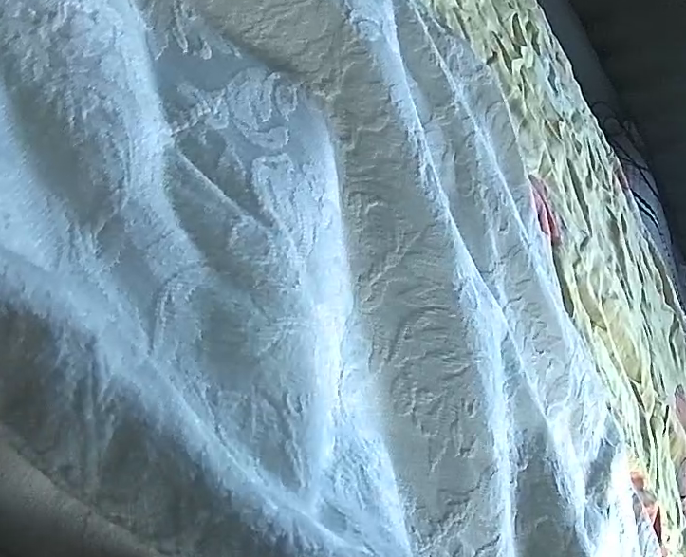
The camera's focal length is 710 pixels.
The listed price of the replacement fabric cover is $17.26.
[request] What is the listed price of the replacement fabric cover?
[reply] $17.26
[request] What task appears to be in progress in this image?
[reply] The task is not clear, but it may involve handling or arranging bedding or similar fabric.
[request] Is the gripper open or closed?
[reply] It cannot be determined here.
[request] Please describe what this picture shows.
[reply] The picture shows a close view of rumpled, pale fabric with a raised swirling pattern, beside a crinkled yellowish fabric with some reddish patches, with a dark area in the upper right corner.
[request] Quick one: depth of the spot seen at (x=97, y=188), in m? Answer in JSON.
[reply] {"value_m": 0.090}
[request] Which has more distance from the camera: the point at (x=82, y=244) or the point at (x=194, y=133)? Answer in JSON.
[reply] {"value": "point at (x=194, y=133)"}
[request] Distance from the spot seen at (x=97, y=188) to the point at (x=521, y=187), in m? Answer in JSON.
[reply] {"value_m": 0.222}
